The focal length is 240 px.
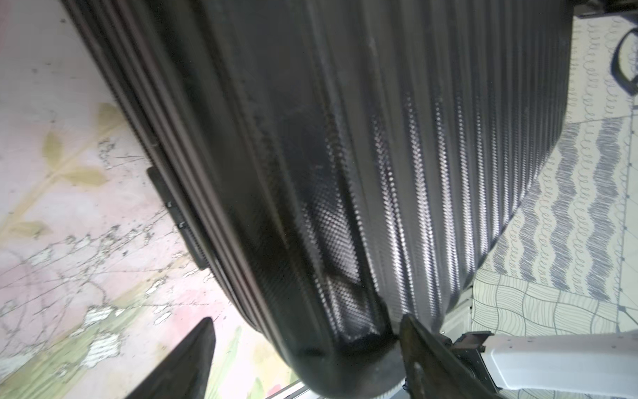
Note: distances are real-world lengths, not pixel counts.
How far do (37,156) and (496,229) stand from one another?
34.3 centimetres

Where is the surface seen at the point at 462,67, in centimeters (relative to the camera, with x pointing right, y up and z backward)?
(6.6, 5.8, -11.2)

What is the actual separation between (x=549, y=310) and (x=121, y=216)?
0.908m

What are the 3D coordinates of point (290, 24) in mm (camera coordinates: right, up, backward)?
(-8, 45, -65)

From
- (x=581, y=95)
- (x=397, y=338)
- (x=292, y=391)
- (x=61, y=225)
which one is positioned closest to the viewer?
(x=397, y=338)

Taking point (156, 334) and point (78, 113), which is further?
point (156, 334)

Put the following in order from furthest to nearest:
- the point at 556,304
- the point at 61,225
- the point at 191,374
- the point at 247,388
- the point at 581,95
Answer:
the point at 556,304 → the point at 581,95 → the point at 247,388 → the point at 61,225 → the point at 191,374

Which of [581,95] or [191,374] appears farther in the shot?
[581,95]

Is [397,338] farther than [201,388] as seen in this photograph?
Yes

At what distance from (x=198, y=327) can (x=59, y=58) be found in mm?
236

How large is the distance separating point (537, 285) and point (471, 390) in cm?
78.9

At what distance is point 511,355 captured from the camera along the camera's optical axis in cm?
34.9

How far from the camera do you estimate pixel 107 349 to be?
0.671ft

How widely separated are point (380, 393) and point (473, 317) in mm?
846

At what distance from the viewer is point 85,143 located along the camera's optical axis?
0.187 m

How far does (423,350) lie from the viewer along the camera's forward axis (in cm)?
8.0

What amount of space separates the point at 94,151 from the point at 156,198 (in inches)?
2.28

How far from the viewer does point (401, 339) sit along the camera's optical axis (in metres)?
0.097

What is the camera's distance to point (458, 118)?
0.119 metres

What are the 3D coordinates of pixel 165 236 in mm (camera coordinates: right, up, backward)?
(-151, -34, -227)

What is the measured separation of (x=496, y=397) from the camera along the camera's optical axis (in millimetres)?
64

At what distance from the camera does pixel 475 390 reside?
0.064 m

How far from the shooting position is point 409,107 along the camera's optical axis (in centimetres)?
9.8
